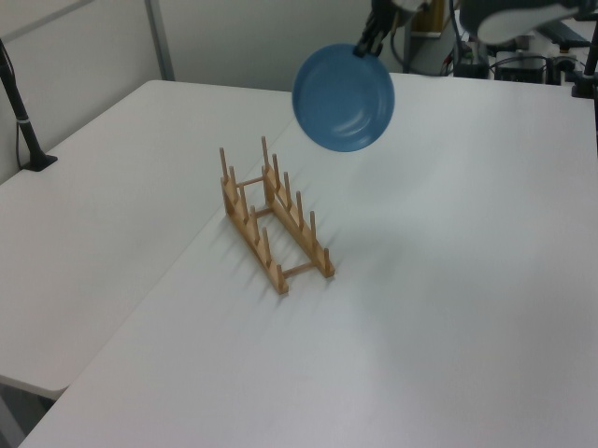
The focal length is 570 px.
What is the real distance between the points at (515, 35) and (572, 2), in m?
0.080
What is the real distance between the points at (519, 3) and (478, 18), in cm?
5.3
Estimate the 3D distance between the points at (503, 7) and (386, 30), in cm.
22.3
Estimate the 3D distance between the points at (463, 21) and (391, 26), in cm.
15.4
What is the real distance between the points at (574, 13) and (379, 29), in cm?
29.5
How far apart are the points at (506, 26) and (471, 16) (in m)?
0.050
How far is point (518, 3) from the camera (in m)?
0.764
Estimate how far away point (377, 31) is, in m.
0.951
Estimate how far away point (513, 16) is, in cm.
77.3
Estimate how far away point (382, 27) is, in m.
0.942
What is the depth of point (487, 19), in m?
0.780
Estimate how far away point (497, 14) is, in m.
0.772
